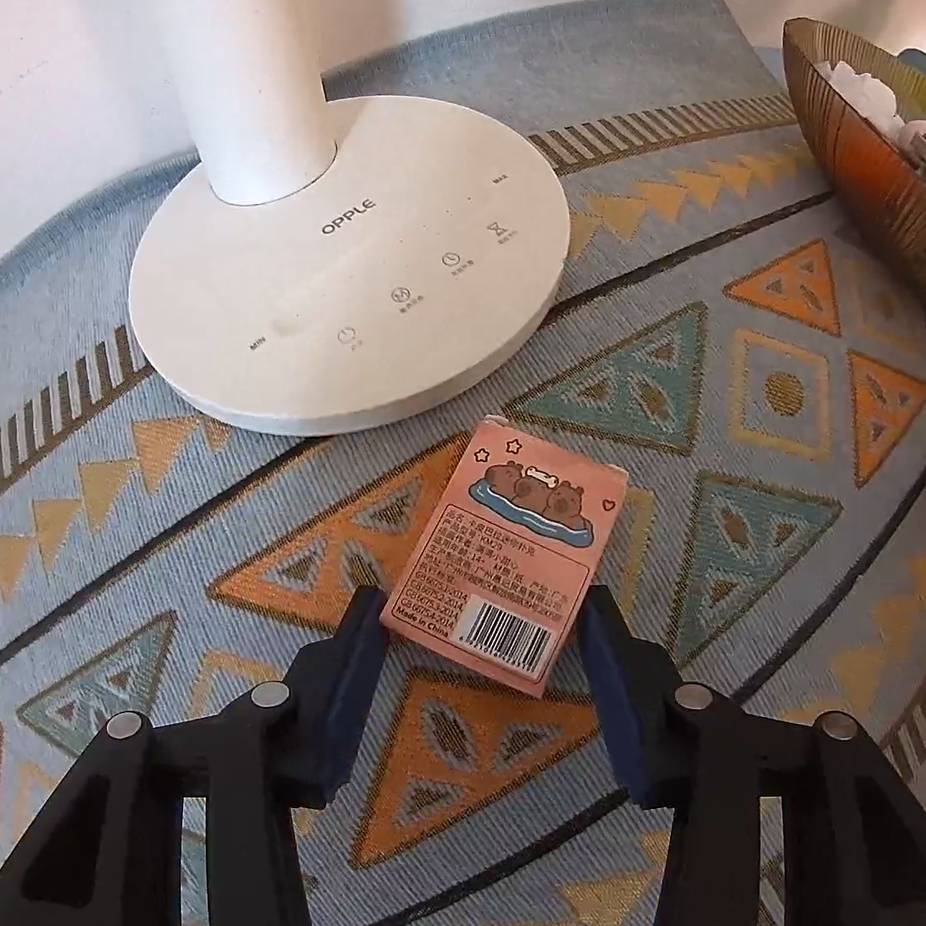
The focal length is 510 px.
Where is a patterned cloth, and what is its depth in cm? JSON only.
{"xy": [651, 868], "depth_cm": 10.4}
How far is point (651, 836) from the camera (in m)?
0.108
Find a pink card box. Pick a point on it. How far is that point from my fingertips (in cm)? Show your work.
Where the fingertips would meet: at (478, 602), depth: about 13.1 cm
Pink card box: at (497, 561), depth: about 11.3 cm
Ahead = object depth - fingertip depth = 11.3 - 13.1 = -1.8 cm
Right of the fingertips: about 0.4 cm
Down from the fingertips: about -1.4 cm
Straight-line distance = sqrt(ahead^2 + right^2 + down^2) = sqrt((-1.8)^2 + 0.4^2 + (-1.4)^2) = 2.3 cm
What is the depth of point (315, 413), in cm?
12.6
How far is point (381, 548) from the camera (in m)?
0.131
